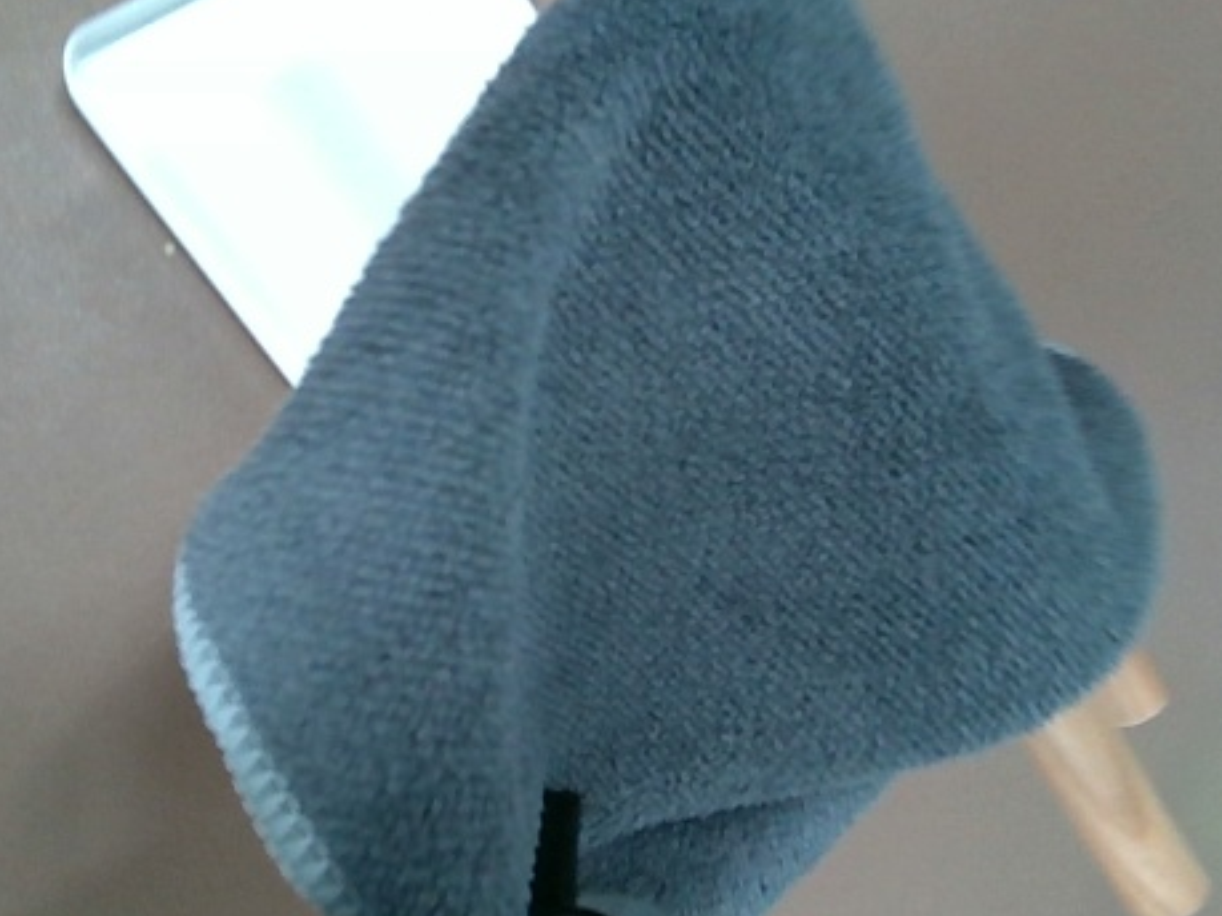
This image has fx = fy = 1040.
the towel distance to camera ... 0.133 m
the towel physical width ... 0.110 m
